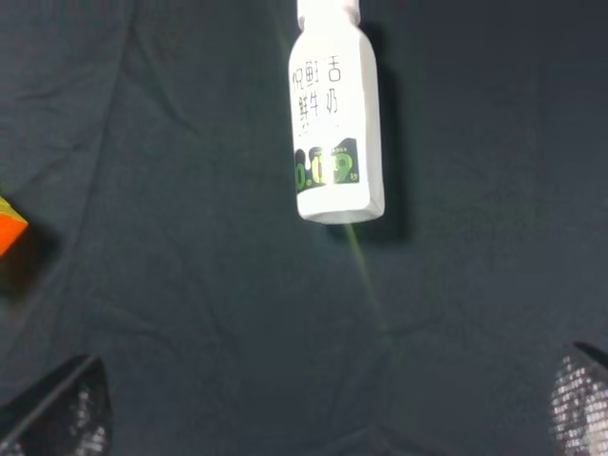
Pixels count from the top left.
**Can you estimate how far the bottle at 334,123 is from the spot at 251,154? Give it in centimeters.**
7.2 centimetres.

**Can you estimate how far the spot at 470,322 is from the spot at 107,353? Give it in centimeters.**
23.4 centimetres.

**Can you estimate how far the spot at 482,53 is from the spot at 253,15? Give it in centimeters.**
16.1 centimetres.

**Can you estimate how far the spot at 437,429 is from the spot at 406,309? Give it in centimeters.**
7.4 centimetres.

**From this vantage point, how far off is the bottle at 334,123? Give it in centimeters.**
35.2 centimetres.

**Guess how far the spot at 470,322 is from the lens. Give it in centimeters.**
36.5 centimetres.

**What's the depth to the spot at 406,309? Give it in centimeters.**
37.0 centimetres.

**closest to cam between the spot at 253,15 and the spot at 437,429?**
The spot at 437,429.

